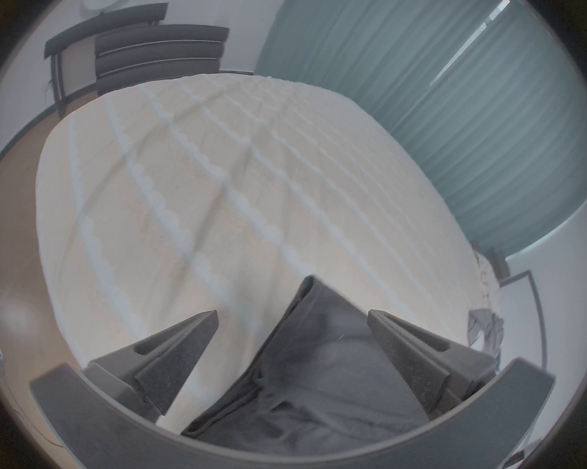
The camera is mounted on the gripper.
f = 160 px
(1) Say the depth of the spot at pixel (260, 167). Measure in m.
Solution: about 0.217 m
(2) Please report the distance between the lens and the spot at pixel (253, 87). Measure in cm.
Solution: about 34.2 cm
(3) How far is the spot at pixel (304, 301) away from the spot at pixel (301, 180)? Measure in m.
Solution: about 0.172 m
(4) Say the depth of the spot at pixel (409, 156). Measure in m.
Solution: about 0.816 m
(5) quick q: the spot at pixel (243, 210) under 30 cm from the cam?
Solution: yes
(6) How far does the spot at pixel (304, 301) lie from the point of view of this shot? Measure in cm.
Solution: about 16.1 cm
